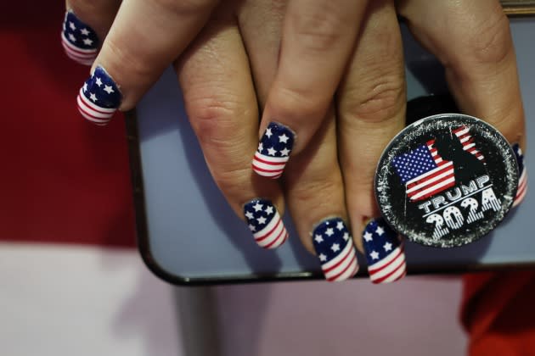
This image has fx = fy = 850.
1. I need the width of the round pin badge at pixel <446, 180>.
Around 4.4 centimeters.
